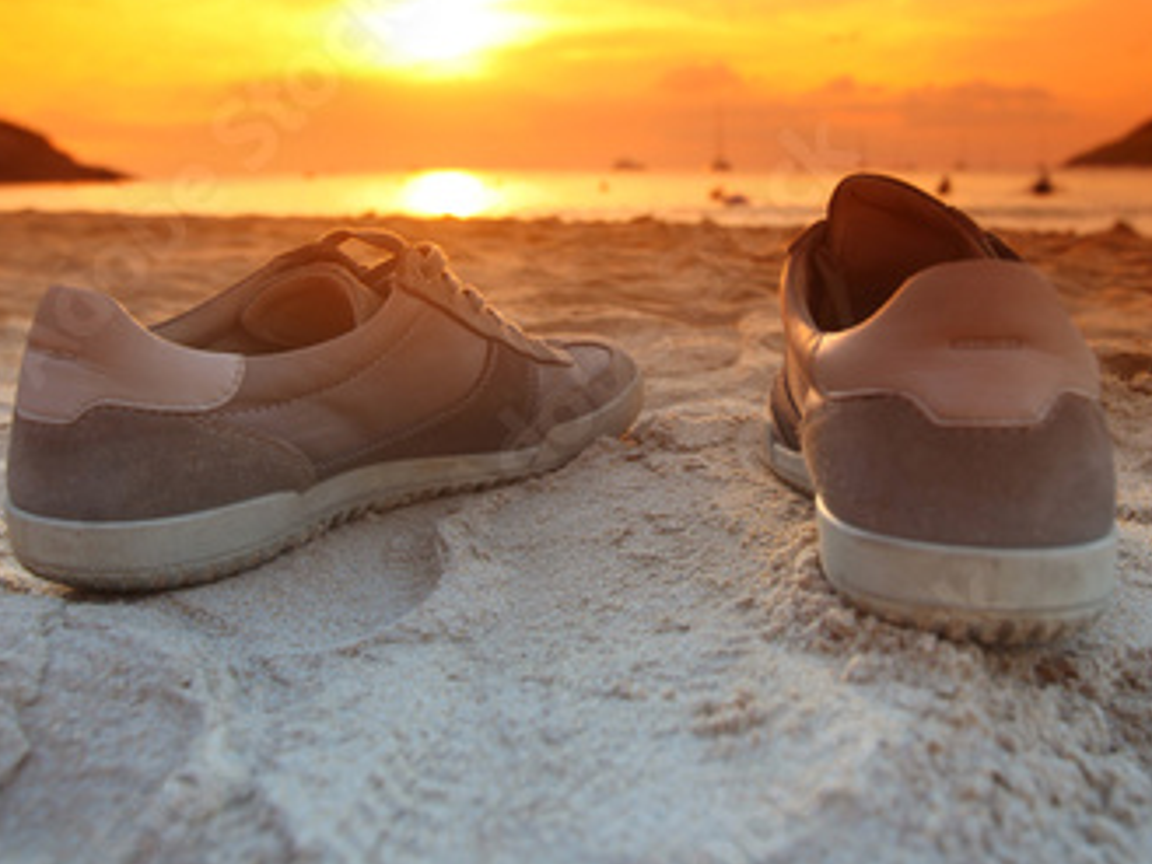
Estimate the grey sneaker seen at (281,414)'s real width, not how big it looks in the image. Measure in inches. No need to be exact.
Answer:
4 inches.
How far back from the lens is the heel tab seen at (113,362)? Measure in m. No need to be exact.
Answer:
0.40 meters.
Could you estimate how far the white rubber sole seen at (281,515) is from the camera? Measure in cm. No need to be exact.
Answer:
43 centimeters.
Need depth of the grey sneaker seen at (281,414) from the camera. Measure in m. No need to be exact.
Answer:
0.44 meters.
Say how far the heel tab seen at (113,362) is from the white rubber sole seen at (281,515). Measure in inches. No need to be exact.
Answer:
3 inches.
